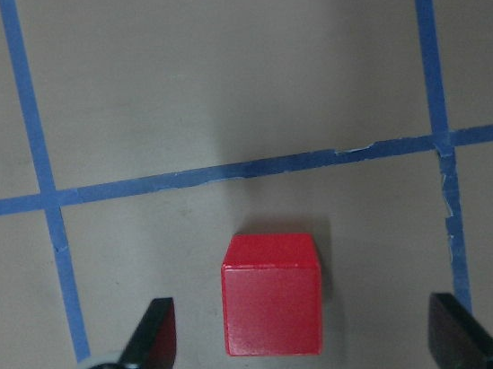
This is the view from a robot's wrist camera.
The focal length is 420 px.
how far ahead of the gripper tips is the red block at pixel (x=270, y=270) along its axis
4.3 cm.
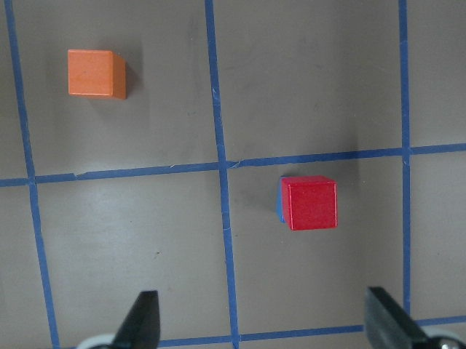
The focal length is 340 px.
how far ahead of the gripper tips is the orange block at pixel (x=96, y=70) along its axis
22.6 cm.
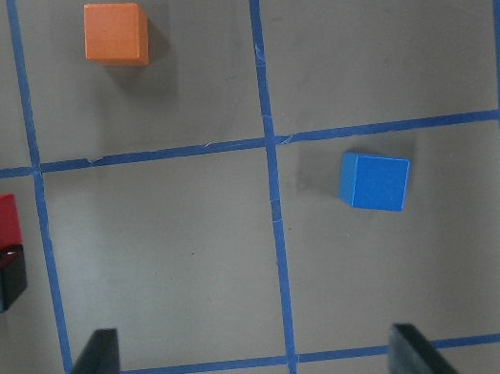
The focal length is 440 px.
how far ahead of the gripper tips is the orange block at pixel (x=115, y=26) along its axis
25.7 cm.
